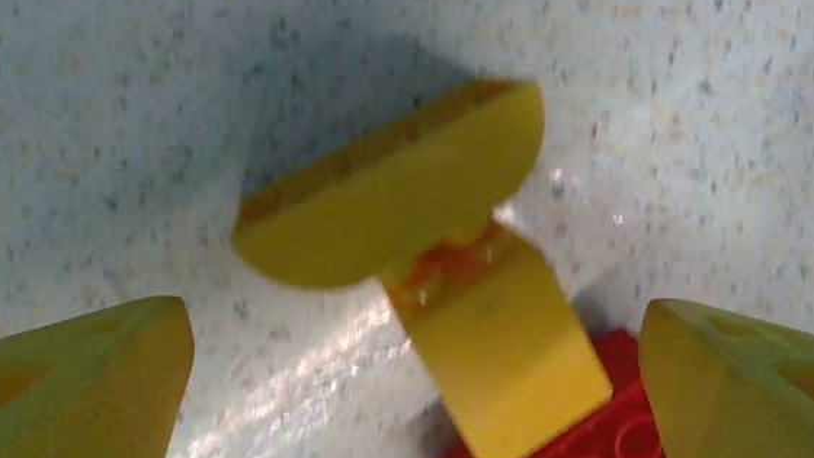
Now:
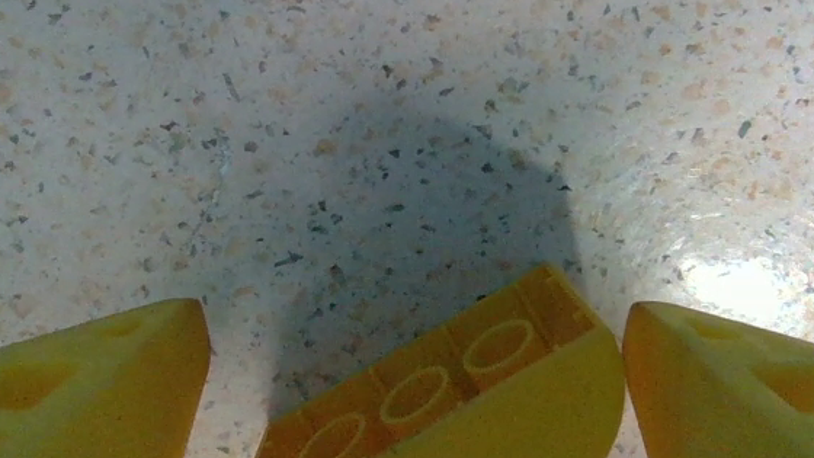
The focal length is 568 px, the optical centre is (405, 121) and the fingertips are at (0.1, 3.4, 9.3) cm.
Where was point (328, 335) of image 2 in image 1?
[291, 136]
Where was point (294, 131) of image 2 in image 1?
out of view
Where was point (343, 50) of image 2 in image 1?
out of view
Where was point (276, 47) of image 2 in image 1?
out of view
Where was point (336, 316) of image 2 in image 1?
[297, 119]
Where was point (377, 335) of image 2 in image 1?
[332, 133]
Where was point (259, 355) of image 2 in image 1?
[231, 156]
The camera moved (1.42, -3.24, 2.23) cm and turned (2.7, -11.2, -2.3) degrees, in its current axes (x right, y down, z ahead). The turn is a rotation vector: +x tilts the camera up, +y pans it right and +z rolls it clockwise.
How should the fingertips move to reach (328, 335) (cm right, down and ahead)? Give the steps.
In image 1: (291, 136)
Lens distortion: small
Without the rotation = (291, 136) rotated by (-2.7, 11.2, 2.3) degrees = (402, 160)
Disparity in y = 160 − 335 = -175 px
Pixels from centre = 160 − 121 = 39 px
Depth = (focal length × move down − pixels from centre × move ahead) / disparity = (568 × (-3.24) − 39 × 2.23) / (-175) = (-1840.32 − 86.97) / (-175) = -1927.29 / (-175) = 11.0 cm
Right of the camera = (x − centre x) × depth / focal length = (328 − 405) × 11.0 / 568 = -1.5 cm
Down from the camera = (y − centre y) × depth / focal length = (335 − 121) × 11.0 / 568 = 4.1 cm
From the fingertips = (right, down, depth) − fingertips = (-1.5, 4.1, 11.0) − (0.1, 3.4, 9.3) = (-1.6, 0.7, 1.7) cm
Between the fingers? maybe
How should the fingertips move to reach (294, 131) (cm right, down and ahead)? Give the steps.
In image 1: out of view, so can't triangulate
Depth ≈ 10.7 cm
Right of the camera = (x − centre x) × depth / focal length = (294 − 405) × 10.7 / 568 = -2.1 cm
Down from the camera = (y − centre y) × depth / focal length = (131 − 121) × 10.7 / 568 = 0.2 cm
From the fingertips = (right, down, depth) − fingertips = (-2.1, 0.2, 10.7) − (0.1, 3.4, 9.3) = (-2.2, -3.2, 1.4) cm
Between the fingers? no
